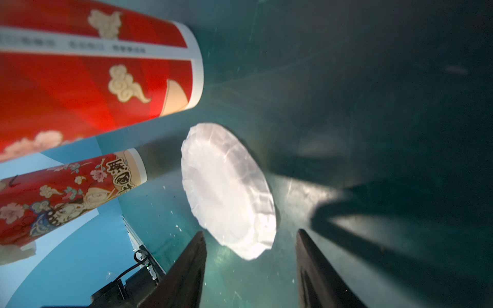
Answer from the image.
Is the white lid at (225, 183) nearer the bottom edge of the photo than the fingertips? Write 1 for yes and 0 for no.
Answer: 0
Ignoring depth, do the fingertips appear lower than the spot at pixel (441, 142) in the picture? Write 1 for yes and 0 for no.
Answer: 1
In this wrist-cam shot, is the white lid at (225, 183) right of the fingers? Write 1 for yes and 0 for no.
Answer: 0
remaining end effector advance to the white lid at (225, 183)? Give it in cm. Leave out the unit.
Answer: 4
